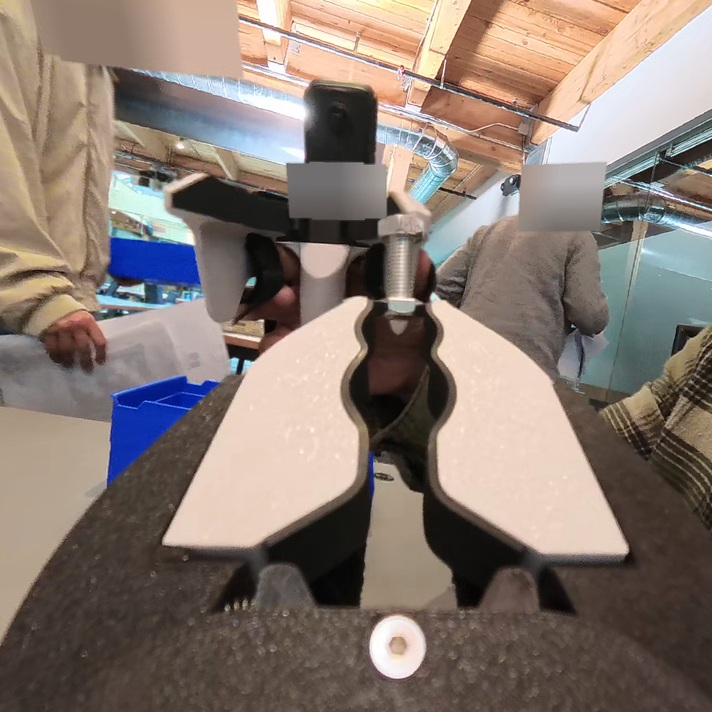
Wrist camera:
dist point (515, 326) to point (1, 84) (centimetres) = 107.5
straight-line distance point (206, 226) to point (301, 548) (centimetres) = 15.8
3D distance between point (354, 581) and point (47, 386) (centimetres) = 65.7
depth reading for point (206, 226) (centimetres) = 19.3
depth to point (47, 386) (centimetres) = 79.8
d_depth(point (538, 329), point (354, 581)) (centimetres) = 71.2
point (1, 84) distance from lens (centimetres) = 73.0
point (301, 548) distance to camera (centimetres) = 6.9
